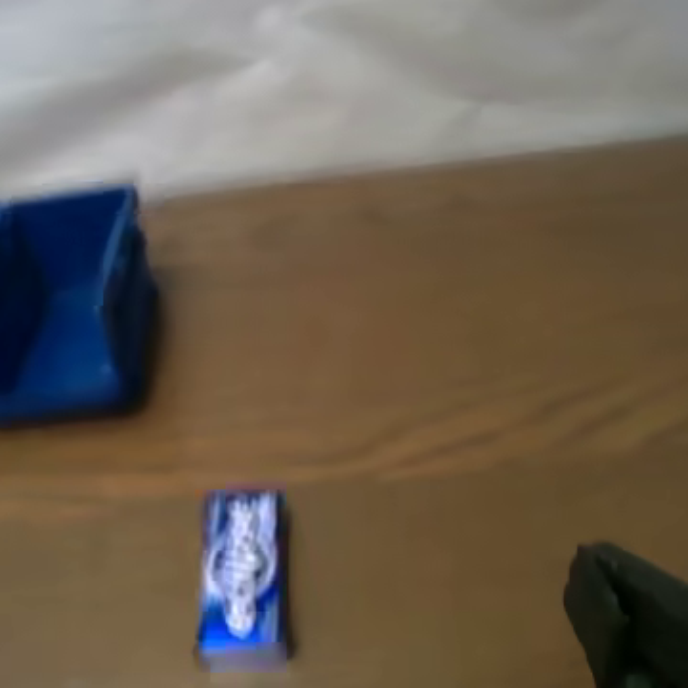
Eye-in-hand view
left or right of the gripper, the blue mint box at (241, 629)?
It's left for the blue mint box at (241, 629).
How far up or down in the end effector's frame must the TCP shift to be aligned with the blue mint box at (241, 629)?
The gripper should go 5.7 in down.
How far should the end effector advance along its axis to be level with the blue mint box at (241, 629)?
3.7 in more.
